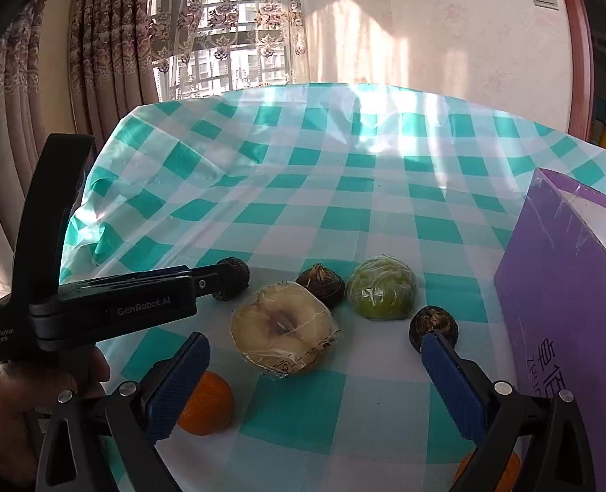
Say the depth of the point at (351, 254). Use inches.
Roughly 9.9 inches.

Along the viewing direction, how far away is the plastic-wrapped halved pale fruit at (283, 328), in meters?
About 0.150 meters.

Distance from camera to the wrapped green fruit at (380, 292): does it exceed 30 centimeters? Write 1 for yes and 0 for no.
0

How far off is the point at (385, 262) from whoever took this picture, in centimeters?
About 18.6 centimeters from the camera.

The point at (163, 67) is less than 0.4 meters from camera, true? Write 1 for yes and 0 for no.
0

